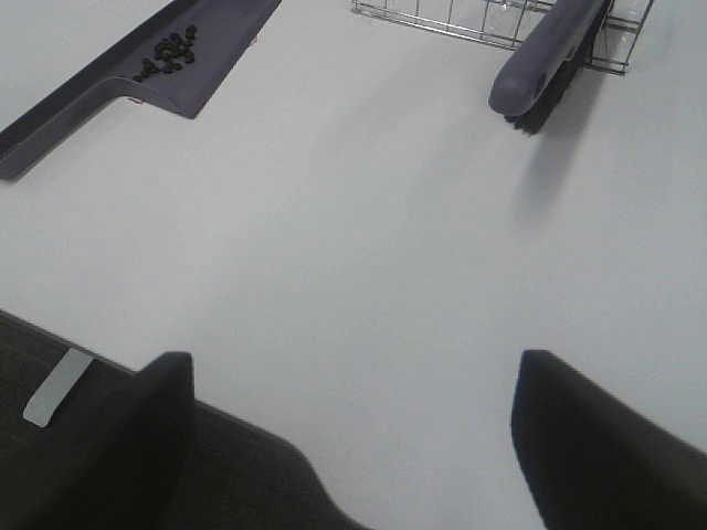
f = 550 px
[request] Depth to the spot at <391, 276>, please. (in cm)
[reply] 42.6 cm, roughly.
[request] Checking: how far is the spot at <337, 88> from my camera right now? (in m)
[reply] Maybe 0.557 m.
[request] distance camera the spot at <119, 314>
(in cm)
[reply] It's 41.1 cm away.
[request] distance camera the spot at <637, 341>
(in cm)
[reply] Roughly 39.1 cm from the viewpoint.
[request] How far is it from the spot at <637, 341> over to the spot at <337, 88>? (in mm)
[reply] Just about 353 mm.
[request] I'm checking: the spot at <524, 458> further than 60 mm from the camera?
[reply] Yes
